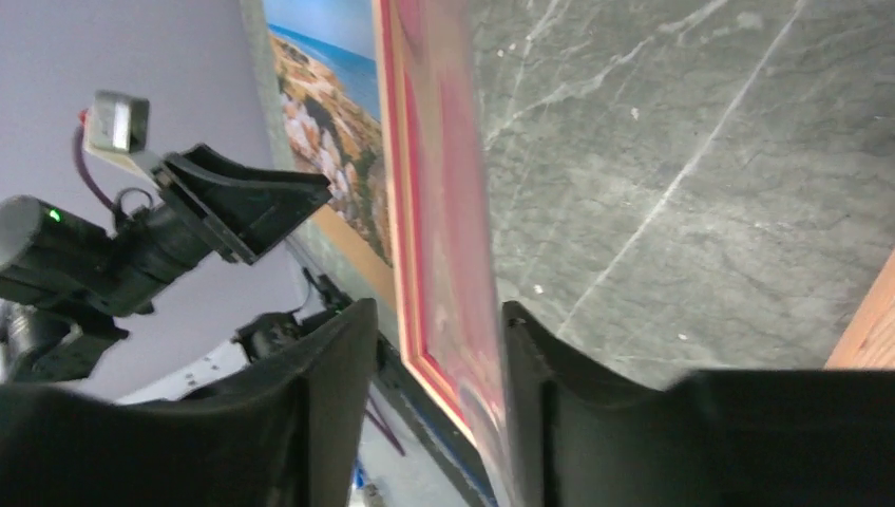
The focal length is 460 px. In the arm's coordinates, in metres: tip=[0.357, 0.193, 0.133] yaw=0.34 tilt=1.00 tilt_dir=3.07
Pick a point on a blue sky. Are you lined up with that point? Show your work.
Blue sky: pixel (334, 21)
Spot straight below the gripper: (663, 215)
Gap right in the picture ≈ -0.341 m
Gap up in the picture ≈ 0.063 m
Picture right, in the arm's axes = (cos(yaw), sin(yaw)) = (cos(0.34), sin(0.34)) = (0.943, 0.333)
Picture up, in the arm's axes = (-sin(yaw), cos(yaw)) = (-0.333, 0.943)
Move = gap right × picture right + gap up × picture up = -0.341 × (0.943, 0.333) + 0.063 × (-0.333, 0.943) = (-0.343, -0.054) m
New position = tip + move = (0.357, 0.193) + (-0.343, -0.054) = (0.014, 0.139) m
Distance to move = √((-0.343)² + (-0.054)²) = 0.347 m
Lined up (within 0.02 m)? 0.347 ≥ 0.02, so no
